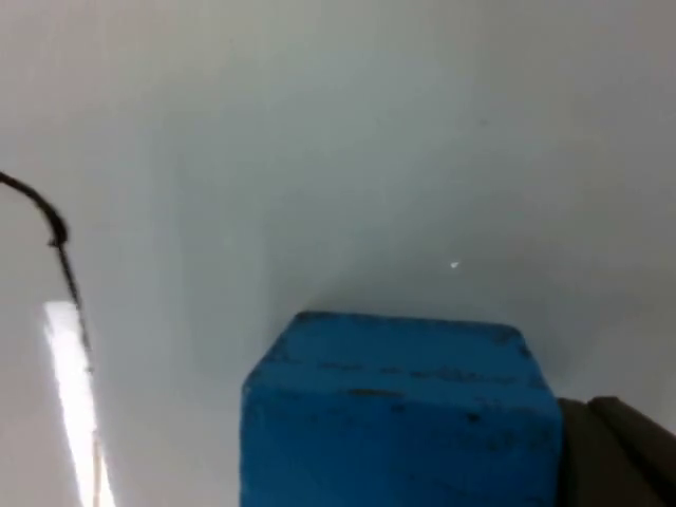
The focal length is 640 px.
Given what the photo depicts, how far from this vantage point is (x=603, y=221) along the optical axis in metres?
0.14

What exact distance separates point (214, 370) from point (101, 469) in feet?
0.14

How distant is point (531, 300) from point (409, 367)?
0.04 meters

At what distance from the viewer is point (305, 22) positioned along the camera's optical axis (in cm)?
13.8

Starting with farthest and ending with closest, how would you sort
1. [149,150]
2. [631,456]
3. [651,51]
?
[149,150]
[651,51]
[631,456]

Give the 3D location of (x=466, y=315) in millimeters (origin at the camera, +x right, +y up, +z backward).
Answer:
(29, -10, -144)

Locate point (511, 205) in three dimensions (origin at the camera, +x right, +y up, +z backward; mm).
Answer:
(37, 14, -138)

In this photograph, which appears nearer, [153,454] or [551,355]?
[551,355]

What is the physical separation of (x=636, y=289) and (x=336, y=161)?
6.9cm

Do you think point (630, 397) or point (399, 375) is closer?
point (399, 375)

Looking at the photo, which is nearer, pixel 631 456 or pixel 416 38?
pixel 631 456

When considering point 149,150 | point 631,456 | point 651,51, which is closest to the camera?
point 631,456

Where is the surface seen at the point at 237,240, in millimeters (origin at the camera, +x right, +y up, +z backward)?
(-23, 7, -150)

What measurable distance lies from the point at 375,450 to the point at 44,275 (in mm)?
102

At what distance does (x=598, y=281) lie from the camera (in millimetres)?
137

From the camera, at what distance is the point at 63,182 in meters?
0.15

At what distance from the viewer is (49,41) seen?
14.8 cm

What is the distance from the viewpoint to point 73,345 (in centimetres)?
16.3

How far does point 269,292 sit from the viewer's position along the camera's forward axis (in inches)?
5.93

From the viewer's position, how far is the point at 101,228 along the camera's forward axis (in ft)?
0.51

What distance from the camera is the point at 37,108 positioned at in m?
0.15

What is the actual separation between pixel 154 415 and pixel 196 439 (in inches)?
0.48

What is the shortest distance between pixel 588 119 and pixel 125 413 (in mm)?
128
